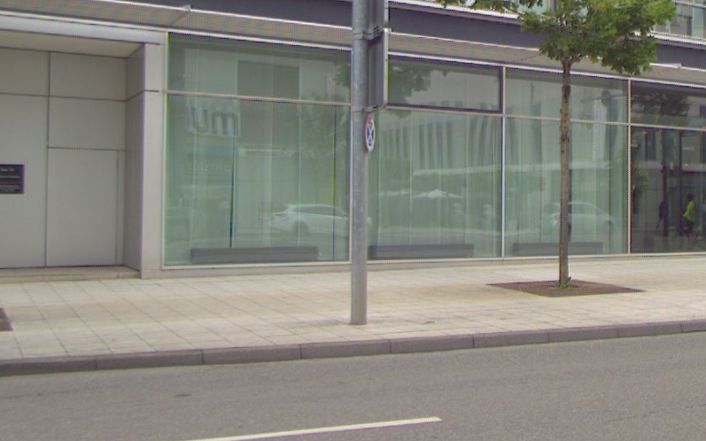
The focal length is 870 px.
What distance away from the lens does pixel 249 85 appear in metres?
16.8

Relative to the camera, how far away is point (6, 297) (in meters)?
12.3

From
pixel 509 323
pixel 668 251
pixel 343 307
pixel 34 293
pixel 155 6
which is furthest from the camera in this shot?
pixel 668 251

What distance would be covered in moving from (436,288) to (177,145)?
590 cm

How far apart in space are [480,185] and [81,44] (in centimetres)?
857

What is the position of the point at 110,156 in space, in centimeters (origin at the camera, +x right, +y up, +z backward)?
(-460, 121, -1734)

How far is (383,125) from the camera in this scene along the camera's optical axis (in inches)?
715

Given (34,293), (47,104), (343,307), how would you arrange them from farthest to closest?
(47,104), (34,293), (343,307)

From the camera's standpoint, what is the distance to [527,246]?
19.1 metres

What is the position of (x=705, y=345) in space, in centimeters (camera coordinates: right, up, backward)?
(374, -128, -895)

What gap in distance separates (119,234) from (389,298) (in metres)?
7.28

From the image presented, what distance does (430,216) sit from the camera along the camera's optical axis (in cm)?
1860

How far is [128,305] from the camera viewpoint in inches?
455

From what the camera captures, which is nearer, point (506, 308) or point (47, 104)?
point (506, 308)

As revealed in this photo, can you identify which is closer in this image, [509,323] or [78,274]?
[509,323]

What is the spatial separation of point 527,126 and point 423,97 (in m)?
3.02

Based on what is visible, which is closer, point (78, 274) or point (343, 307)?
point (343, 307)

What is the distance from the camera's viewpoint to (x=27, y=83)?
16695 mm

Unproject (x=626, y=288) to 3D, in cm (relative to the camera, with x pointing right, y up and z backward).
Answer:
(432, -102, -1342)

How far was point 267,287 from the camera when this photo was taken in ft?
44.5

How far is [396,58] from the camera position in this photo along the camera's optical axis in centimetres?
1838

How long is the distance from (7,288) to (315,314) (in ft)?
16.5

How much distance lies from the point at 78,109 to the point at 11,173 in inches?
64.5
